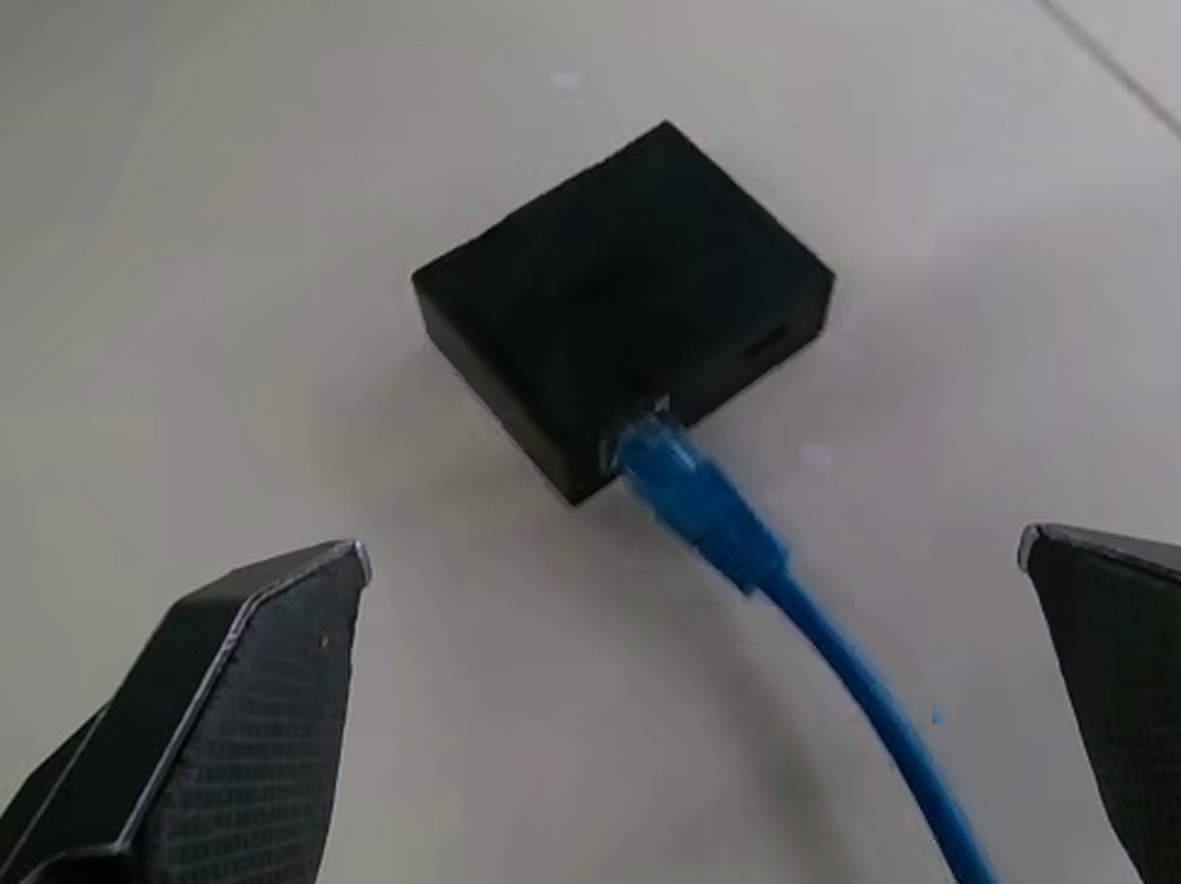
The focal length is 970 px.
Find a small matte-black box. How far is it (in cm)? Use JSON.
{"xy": [639, 291], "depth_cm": 17.2}
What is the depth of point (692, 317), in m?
0.17
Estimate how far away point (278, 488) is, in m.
0.18
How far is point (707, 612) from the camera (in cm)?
16.9
